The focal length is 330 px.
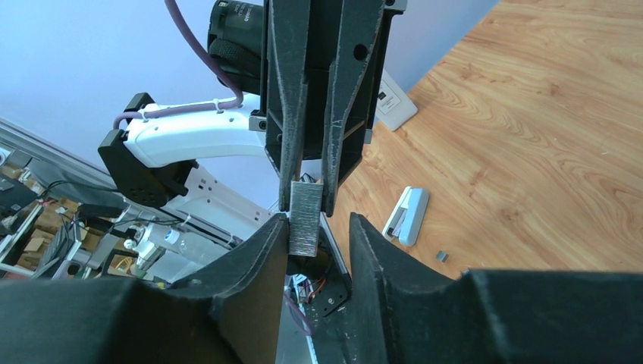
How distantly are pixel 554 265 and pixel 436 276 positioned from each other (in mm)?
420

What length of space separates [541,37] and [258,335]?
2.364 ft

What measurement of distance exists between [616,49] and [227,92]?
2.256ft

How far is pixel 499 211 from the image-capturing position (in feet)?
1.563

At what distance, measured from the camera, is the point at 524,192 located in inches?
18.32

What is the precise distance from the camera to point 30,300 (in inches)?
1.30

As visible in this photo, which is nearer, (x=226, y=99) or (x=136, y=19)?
(x=226, y=99)

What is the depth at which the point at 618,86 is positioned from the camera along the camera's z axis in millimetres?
449

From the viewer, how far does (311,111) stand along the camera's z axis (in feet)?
0.629

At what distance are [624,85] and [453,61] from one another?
0.331 m

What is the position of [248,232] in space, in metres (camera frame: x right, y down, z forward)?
(-0.111, 0.083, 0.519)

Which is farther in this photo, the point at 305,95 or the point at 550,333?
the point at 305,95

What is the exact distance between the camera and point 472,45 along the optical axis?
27.67 inches

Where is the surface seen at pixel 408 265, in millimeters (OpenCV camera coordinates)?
(23, 22, 84)

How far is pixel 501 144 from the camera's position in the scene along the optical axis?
530 mm

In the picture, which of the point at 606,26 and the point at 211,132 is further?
the point at 606,26

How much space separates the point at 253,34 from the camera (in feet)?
0.813
